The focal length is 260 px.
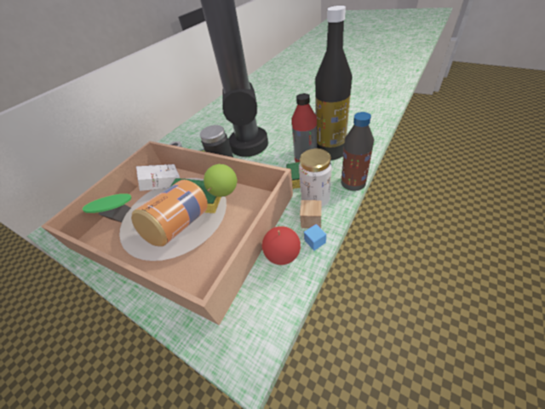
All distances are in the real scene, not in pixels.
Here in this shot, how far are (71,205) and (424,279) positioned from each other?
1324mm

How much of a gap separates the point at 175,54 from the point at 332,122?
690mm

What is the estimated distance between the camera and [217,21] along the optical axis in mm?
486

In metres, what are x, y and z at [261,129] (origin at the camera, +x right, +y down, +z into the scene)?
(-0.032, -0.210, 0.715)

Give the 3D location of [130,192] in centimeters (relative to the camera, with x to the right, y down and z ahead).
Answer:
(-35.8, -3.1, 64.7)

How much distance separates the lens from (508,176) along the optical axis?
1514 mm

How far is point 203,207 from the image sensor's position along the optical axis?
47.0cm

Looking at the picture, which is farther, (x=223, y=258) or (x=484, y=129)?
(x=484, y=129)

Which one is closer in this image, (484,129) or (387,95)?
(387,95)

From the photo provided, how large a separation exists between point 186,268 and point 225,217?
0.431 ft

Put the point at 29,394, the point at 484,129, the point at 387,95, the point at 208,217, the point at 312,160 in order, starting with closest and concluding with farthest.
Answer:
the point at 312,160 < the point at 208,217 < the point at 387,95 < the point at 29,394 < the point at 484,129

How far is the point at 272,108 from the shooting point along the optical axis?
86.3cm

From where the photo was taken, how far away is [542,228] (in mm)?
1261

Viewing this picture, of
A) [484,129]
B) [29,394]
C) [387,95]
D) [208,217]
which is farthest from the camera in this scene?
[484,129]

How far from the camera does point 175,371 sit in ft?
3.42

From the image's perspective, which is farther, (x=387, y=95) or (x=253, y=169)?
(x=387, y=95)

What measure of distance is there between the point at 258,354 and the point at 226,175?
30.0 cm

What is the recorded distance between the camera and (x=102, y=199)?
1.779ft

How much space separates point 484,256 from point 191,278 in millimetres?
1371

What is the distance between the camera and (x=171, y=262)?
0.49 metres

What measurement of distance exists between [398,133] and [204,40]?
5.062 ft

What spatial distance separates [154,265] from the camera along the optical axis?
1.602 feet

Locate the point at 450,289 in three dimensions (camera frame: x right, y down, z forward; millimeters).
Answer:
(779, 372, 1123)
